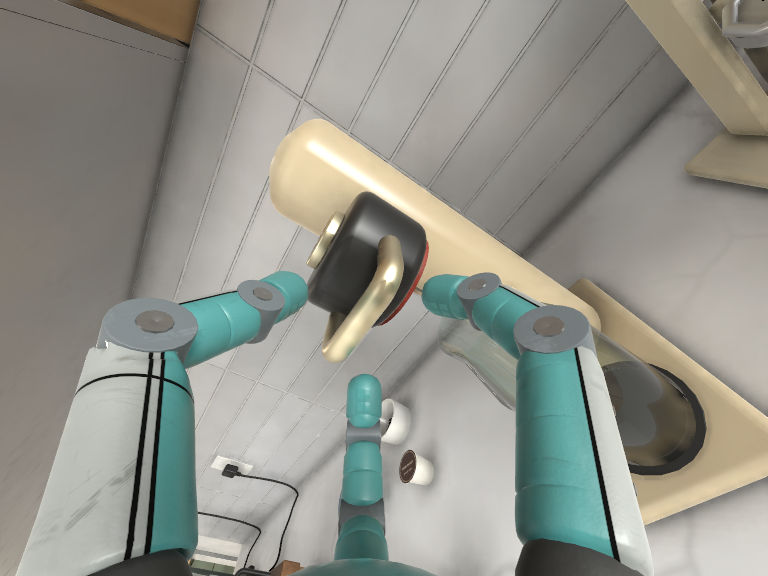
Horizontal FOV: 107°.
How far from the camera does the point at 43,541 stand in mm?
37

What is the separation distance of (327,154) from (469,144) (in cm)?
31.0

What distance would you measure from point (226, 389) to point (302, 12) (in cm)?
78.2

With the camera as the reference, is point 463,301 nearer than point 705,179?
Yes

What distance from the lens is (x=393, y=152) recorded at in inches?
17.94

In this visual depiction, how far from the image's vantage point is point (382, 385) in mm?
733

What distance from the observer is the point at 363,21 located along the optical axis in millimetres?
375

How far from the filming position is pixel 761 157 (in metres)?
0.281

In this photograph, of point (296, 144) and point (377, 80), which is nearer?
point (296, 144)

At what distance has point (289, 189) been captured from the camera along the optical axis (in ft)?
0.769

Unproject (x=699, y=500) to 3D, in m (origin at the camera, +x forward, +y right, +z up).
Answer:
(0.217, 0.241, -0.162)

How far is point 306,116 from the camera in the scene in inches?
16.91

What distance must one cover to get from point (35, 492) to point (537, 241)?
47.90 inches

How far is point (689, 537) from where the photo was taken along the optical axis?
222 millimetres

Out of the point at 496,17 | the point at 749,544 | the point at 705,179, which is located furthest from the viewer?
the point at 496,17

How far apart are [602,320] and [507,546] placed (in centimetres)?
28.7

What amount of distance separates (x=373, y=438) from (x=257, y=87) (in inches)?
19.24

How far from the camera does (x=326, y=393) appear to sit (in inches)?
29.41

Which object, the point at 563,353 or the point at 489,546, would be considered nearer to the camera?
the point at 563,353

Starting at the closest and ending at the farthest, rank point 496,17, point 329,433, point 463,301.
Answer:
1. point 463,301
2. point 496,17
3. point 329,433

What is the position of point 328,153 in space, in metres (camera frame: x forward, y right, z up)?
(0.231, -0.045, 0.109)

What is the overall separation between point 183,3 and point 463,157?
0.411m

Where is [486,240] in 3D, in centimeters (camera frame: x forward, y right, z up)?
(28.8, 10.4, 4.8)
